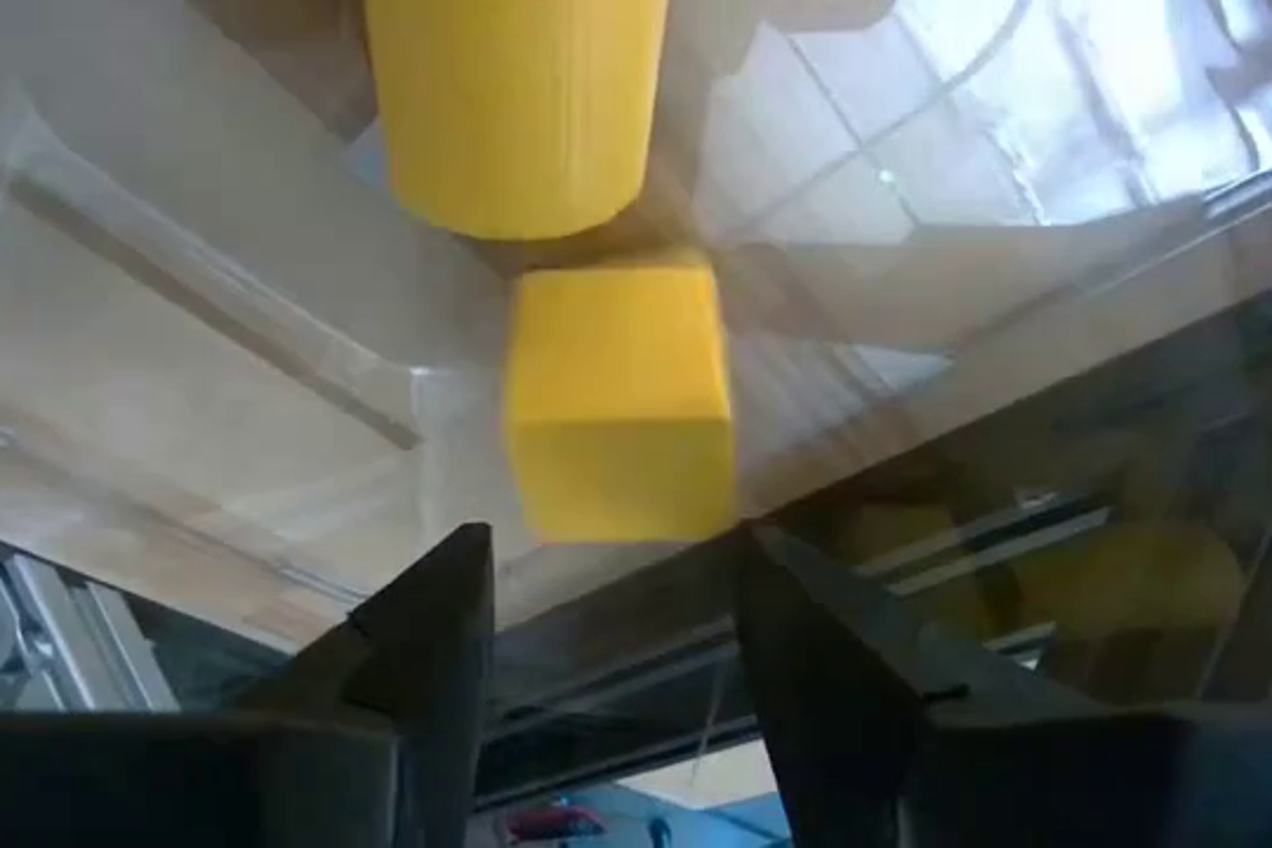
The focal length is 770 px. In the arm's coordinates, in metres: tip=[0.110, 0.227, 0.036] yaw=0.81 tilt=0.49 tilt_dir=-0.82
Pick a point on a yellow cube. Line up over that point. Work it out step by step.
Yellow cube: pixel (620, 403)
Spot straight below the gripper: (605, 529)
Error right in the image ≈ 0.001 m
Error up in the image ≈ 0.020 m
Image right, in the arm's axes = (cos(yaw), sin(yaw)) = (cos(0.81), sin(0.81)) = (0.689, 0.724)
Image up, in the arm's axes = (-sin(yaw), cos(yaw)) = (-0.724, 0.689)
Move = error right × image right + error up × image up = 0.001 × (0.689, 0.724) + 0.020 × (-0.724, 0.689) = (-0.014, 0.015) m
Target = tip + move = (0.110, 0.227) + (-0.014, 0.015) = (0.096, 0.242) m
Length of the move = √((-0.014)² + 0.015²) = 0.021 m
Lined up to begin with (within 0.02 m)? 0.021 ≥ 0.02, so no
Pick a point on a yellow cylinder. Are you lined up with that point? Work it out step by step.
Yellow cylinder: pixel (512, 107)
Spot straight below the gripper: (605, 529)
Error right in the image ≈ -0.013 m
Error up in the image ≈ 0.058 m
Image right, in the arm's axes = (cos(yaw), sin(yaw)) = (cos(0.81), sin(0.81)) = (0.689, 0.724)
Image up, in the arm's axes = (-sin(yaw), cos(yaw)) = (-0.724, 0.689)
Move = error right × image right + error up × image up = -0.013 × (0.689, 0.724) + 0.058 × (-0.724, 0.689) = (-0.051, 0.031) m
Target = tip + move = (0.110, 0.227) + (-0.051, 0.031) = (0.059, 0.258) m
Length of the move = √((-0.051)² + 0.031²) = 0.060 m
Lined up (within 0.02 m)? 0.060 ≥ 0.02, so no
